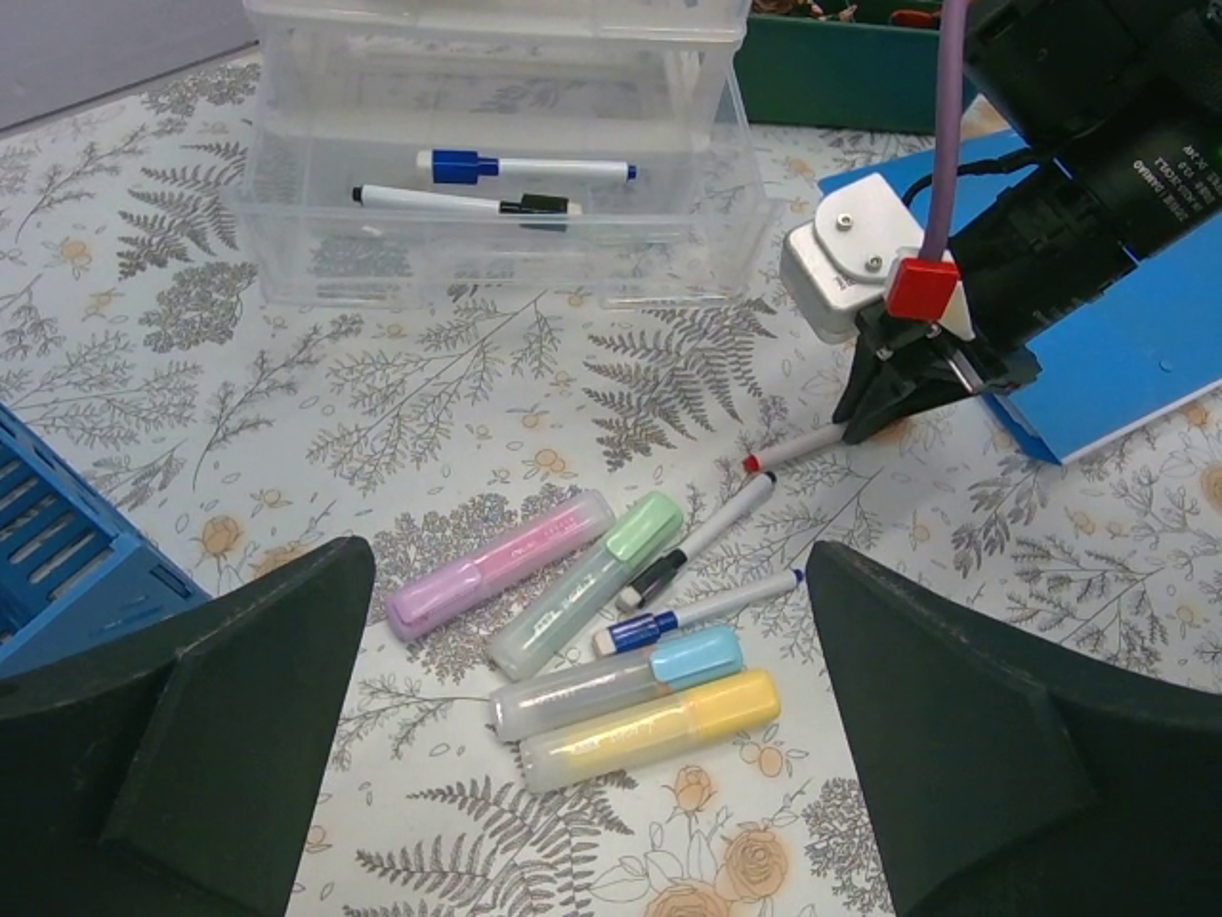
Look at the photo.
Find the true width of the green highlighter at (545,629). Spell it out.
Two centimetres
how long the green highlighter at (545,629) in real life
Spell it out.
Twelve centimetres
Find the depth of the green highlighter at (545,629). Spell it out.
Thirty-four centimetres
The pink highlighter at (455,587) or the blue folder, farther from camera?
The blue folder
